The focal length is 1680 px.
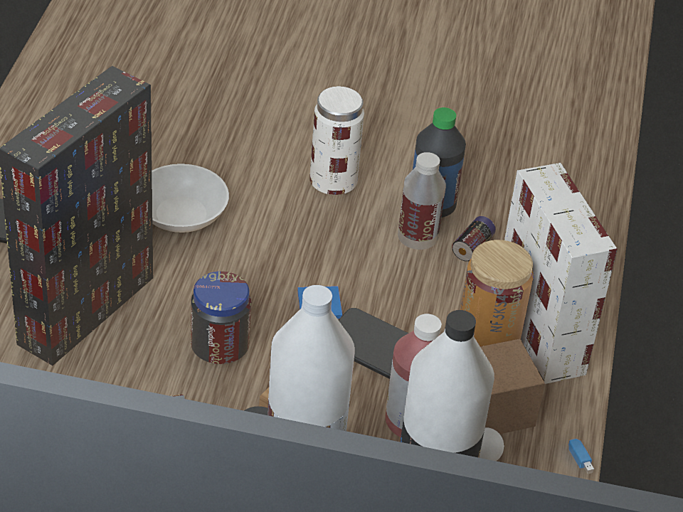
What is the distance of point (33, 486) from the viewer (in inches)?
52.14

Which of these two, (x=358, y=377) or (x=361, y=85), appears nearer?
(x=358, y=377)

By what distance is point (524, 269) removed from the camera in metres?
2.002

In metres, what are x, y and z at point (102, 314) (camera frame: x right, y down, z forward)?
(-0.297, 0.073, 2.086)

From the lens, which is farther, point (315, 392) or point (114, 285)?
point (114, 285)

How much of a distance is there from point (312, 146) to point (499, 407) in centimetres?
49.5

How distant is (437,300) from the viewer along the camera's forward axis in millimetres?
2166

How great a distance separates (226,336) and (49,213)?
27.5cm

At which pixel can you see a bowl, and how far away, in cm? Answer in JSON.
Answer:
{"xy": [186, 198], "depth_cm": 227.1}

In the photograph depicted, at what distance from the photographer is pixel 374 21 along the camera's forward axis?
102.51 inches

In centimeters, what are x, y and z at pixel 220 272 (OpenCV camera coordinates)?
(-14.6, 1.9, 203.6)

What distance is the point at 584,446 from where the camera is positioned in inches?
78.87

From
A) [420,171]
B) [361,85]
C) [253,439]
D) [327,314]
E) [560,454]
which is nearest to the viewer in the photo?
[253,439]

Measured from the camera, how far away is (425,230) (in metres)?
2.210

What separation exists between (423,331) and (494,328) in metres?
0.169

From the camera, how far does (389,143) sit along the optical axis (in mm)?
2391

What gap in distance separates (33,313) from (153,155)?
1.356 ft

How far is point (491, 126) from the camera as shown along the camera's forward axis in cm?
243.4
